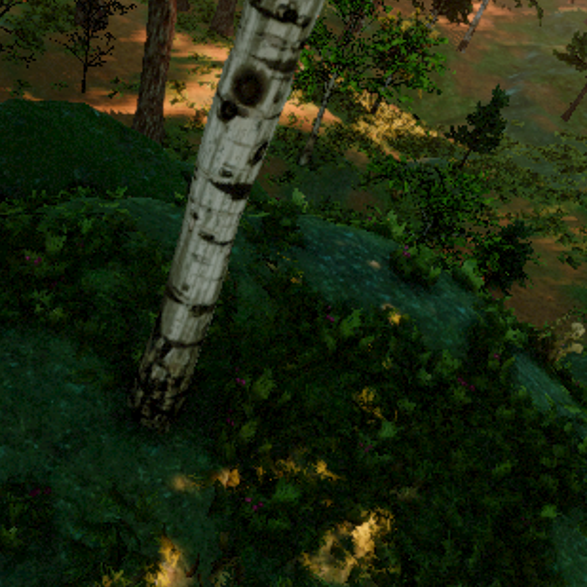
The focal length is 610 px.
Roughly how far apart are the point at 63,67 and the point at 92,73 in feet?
3.96

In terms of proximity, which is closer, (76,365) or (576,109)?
(76,365)

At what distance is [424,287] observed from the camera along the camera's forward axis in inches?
335

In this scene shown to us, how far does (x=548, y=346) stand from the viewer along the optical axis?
378 inches

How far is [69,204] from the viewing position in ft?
24.2

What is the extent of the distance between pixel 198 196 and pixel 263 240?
3.96 meters

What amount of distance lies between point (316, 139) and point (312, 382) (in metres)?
19.7

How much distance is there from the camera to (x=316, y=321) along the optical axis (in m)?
6.90

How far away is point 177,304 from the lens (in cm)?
442

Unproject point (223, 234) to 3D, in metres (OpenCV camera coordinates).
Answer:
(-0.49, -0.40, 4.00)

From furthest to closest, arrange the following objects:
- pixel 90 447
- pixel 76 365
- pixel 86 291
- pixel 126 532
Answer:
1. pixel 86 291
2. pixel 76 365
3. pixel 90 447
4. pixel 126 532

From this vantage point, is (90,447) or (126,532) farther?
(90,447)

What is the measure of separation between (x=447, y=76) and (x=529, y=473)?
37791 millimetres

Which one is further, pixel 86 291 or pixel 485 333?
pixel 485 333

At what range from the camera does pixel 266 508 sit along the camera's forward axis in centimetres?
524

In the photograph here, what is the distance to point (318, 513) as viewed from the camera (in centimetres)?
555

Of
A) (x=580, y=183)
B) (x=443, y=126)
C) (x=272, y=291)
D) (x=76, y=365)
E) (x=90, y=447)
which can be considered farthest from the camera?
(x=443, y=126)

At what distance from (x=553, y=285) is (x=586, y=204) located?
19.0 ft

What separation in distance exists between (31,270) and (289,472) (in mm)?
3334

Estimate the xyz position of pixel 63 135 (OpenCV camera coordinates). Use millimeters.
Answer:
(-4038, -2764, 10047)

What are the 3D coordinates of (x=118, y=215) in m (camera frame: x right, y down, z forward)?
(-2.18, -0.97, 7.25)

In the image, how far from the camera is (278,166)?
76.6 ft

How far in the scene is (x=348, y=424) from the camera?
20.5ft
